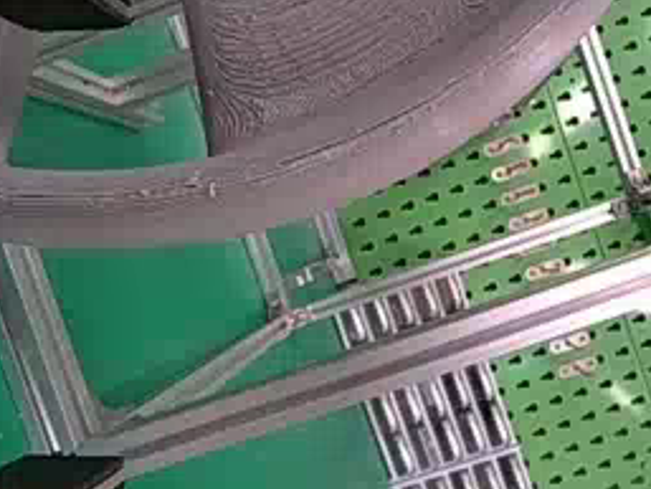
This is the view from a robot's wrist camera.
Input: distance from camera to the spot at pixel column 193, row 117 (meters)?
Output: ~0.627 m.
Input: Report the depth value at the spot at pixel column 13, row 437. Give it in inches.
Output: ~9.9 in.
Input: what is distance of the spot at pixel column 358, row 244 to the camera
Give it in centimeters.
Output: ~106.8 cm.
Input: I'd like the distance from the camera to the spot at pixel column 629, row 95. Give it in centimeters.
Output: ~96.2 cm.
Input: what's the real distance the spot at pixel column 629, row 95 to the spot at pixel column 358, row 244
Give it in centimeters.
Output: ~59.0 cm.
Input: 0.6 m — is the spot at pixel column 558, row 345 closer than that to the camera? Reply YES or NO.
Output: NO.
